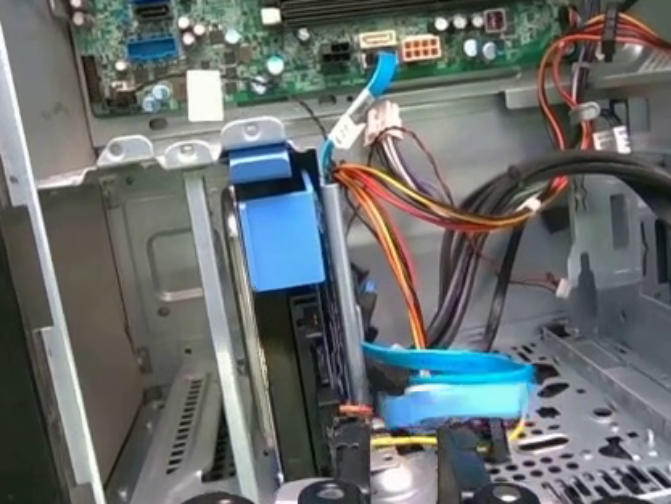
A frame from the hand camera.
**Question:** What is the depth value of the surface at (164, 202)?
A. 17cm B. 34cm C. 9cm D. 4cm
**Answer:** B

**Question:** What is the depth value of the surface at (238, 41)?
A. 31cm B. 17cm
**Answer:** A

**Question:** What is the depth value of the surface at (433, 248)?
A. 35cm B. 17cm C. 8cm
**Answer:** A

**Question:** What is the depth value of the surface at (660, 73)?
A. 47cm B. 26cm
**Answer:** B

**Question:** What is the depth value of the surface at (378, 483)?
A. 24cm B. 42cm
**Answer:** A

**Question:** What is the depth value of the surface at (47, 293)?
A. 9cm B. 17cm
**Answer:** B

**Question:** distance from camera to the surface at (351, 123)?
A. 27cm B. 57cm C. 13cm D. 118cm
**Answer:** A

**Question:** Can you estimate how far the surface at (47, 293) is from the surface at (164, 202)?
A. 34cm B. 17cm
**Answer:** B

